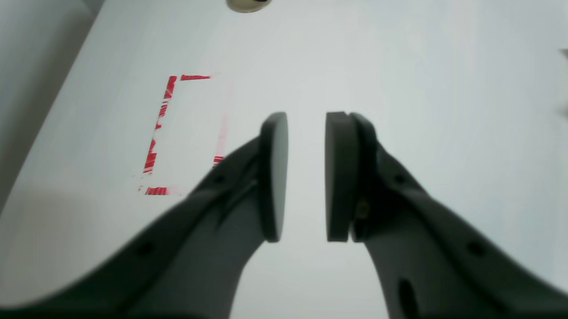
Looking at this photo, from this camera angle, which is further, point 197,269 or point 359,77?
point 359,77

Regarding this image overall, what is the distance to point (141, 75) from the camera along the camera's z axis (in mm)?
404

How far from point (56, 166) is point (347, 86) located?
33.8cm

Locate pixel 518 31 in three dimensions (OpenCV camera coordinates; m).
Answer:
(0.284, -0.155, 0.332)

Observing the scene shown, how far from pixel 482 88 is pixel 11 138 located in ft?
2.39

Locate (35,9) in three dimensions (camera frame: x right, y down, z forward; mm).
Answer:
(-458, -280, 591)

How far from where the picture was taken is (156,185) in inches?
12.86

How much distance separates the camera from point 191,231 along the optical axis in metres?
0.07

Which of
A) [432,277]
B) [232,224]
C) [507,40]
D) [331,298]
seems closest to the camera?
[432,277]

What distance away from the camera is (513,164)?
266 mm

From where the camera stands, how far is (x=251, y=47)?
1.294 feet

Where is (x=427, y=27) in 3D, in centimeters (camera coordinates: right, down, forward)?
(18.1, -16.6, 35.8)

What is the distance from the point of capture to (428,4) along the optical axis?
37.6 centimetres

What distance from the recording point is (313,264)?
26.3 centimetres

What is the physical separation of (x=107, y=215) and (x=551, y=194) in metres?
0.42

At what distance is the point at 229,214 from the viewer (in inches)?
3.13

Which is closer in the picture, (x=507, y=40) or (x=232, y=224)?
(x=232, y=224)

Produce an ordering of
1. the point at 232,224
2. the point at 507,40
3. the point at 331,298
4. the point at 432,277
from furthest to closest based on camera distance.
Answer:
the point at 507,40 → the point at 331,298 → the point at 232,224 → the point at 432,277

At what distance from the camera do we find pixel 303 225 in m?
0.28

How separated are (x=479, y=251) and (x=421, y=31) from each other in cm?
37.4

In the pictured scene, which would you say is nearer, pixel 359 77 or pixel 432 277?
pixel 432 277

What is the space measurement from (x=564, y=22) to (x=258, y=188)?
45.5 cm
